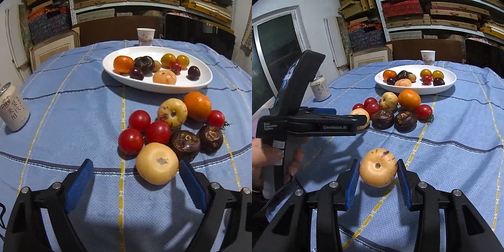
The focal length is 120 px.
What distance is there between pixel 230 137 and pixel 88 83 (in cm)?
29.9

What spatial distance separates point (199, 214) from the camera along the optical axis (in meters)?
0.090

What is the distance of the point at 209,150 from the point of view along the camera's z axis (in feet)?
0.427

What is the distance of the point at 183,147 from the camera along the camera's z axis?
4.95 inches

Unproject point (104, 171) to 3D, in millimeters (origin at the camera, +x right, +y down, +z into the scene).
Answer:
(-26, 53, 136)

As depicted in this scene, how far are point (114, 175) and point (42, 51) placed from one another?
1514 mm

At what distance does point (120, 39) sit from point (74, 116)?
3.964 feet

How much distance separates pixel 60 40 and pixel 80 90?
3.986 ft

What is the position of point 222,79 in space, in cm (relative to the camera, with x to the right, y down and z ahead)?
(28.3, -14.0, 26.2)

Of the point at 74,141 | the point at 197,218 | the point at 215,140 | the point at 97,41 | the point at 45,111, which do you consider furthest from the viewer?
the point at 97,41

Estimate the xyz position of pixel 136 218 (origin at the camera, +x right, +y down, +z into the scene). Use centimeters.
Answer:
(0.9, 9.4, 10.0)

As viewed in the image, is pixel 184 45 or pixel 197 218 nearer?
pixel 197 218

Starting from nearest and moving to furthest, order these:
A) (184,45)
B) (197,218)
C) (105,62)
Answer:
1. (197,218)
2. (105,62)
3. (184,45)

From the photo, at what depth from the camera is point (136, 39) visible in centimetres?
104.1

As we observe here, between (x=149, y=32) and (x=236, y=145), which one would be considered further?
(x=149, y=32)

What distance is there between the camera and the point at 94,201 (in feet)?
0.369

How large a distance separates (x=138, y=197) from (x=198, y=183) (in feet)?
0.228

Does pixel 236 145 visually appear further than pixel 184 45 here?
No

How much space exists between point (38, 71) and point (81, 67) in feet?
0.750

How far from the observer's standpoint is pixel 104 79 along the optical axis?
0.259m

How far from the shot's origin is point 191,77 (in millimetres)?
232

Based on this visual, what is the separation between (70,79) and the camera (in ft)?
0.924

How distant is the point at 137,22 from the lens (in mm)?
913
